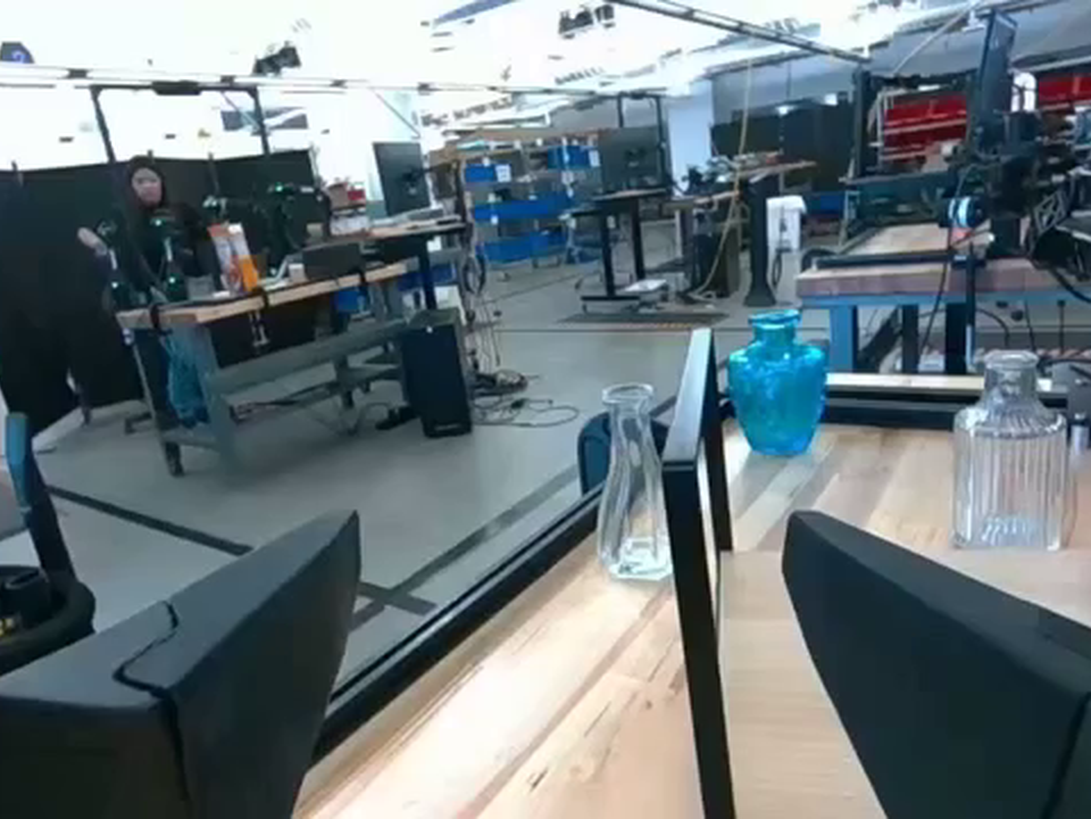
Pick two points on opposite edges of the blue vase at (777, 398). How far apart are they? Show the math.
Actual span ≈ 13.2 cm
Opposite edges: (777, 312), (777, 453)
Span in the image = 453 − 312 = 141 px
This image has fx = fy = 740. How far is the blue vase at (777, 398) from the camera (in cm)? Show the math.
Depth = focal length × actual span ÷ span in the image = 740 × 13.2 ÷ 141 = 69.3 cm
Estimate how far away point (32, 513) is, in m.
1.618
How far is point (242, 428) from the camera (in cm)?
440.2
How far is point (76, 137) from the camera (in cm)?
402.5
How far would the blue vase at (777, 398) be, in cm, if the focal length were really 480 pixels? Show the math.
Depth = focal length × actual span ÷ span in the image = 480 × 13.2 ÷ 141 = 44.9 cm
